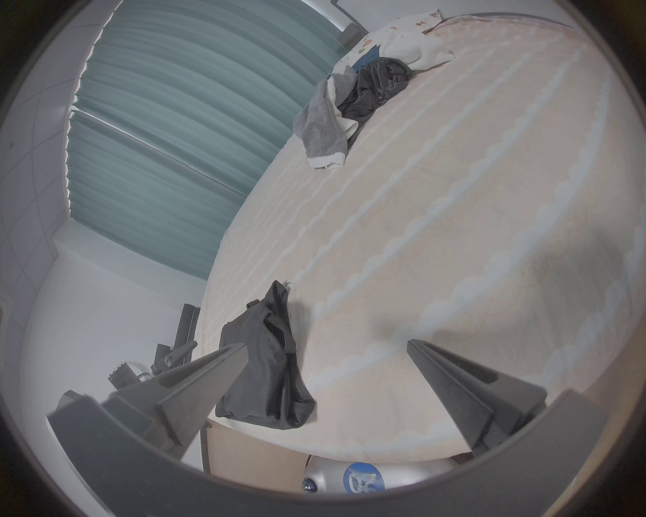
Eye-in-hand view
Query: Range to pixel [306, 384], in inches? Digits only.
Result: 6.9
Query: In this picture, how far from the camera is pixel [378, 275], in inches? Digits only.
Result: 6.5
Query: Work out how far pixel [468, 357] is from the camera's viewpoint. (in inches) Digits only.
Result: 3.3
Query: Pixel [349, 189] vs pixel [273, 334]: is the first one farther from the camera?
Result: Yes
